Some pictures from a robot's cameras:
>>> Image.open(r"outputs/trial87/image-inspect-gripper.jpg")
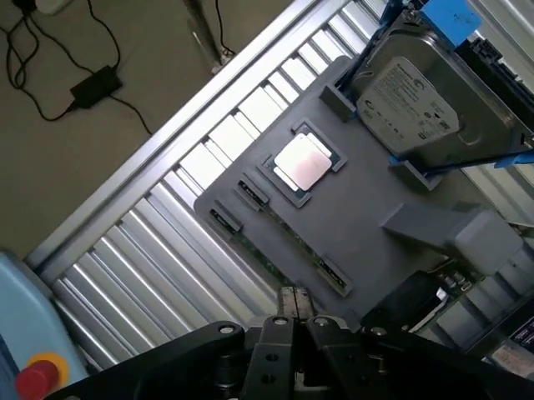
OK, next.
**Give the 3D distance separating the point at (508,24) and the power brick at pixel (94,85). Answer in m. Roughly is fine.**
1.20 m

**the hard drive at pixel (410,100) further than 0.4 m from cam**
No

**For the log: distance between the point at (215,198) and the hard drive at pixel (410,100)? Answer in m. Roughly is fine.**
0.19 m

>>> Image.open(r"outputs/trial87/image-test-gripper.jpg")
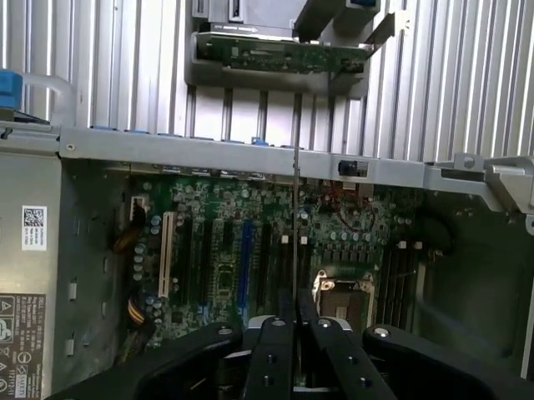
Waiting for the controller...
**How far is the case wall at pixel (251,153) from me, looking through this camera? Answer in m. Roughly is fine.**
0.20 m

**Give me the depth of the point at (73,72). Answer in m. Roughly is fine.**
0.33 m

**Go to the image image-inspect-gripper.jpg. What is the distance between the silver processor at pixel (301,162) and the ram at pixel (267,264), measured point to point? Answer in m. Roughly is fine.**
0.10 m

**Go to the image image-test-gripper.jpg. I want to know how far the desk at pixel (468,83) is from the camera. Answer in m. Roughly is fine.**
0.40 m

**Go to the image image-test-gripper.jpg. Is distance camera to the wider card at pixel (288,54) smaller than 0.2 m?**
No

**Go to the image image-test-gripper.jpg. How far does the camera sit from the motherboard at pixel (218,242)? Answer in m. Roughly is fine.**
0.35 m

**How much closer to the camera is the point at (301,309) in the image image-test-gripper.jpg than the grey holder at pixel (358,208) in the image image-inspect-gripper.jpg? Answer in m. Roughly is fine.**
0.19 m

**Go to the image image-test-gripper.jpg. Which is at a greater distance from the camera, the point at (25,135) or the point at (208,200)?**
The point at (208,200)

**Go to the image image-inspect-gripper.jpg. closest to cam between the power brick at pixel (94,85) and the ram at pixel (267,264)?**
The ram

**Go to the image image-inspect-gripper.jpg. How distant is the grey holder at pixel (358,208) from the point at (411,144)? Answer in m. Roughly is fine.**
0.08 m

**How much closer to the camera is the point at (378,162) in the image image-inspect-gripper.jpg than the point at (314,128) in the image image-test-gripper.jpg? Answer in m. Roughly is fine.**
0.07 m

